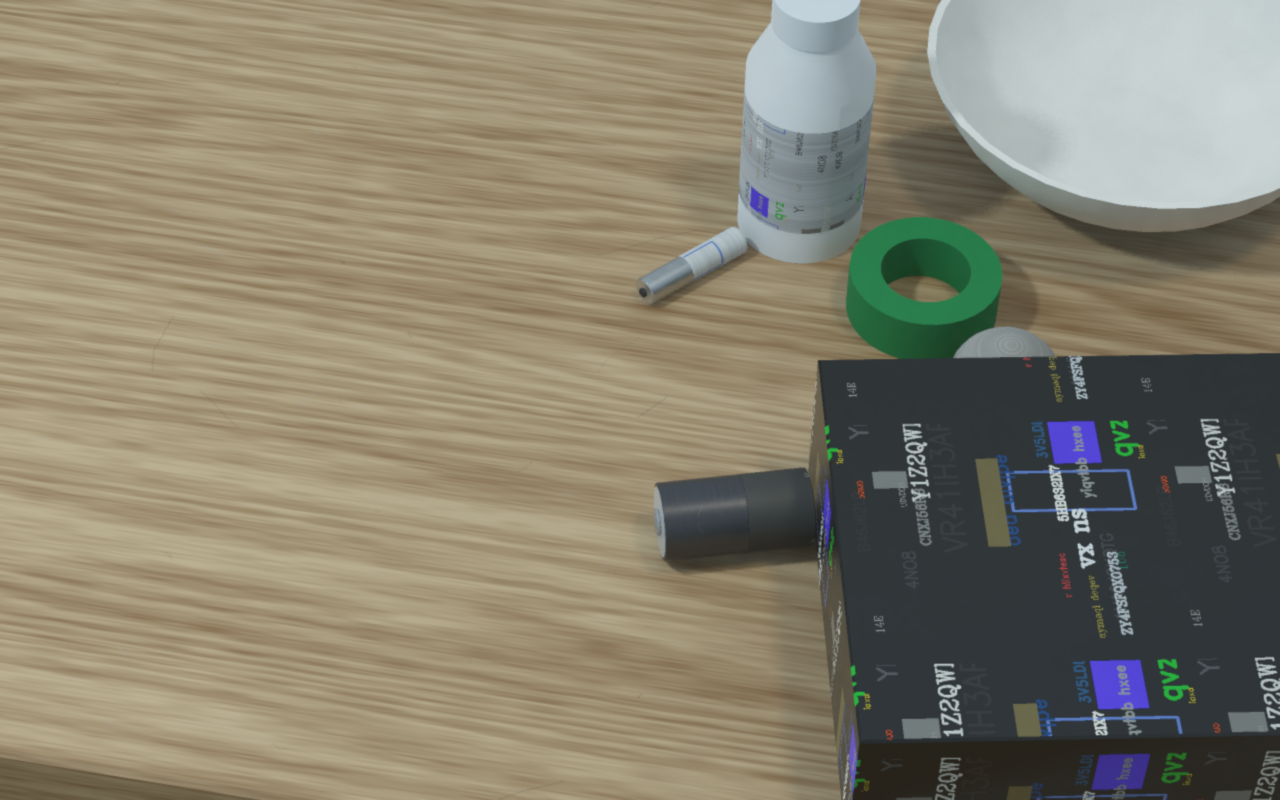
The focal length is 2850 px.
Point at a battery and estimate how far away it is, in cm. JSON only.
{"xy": [734, 514], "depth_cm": 92.7}
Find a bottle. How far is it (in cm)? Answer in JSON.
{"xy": [806, 131], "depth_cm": 99.1}
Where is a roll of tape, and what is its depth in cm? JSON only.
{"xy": [924, 257], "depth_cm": 102.8}
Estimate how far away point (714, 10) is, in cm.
113.5
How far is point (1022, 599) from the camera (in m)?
0.862
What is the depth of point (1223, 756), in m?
0.838
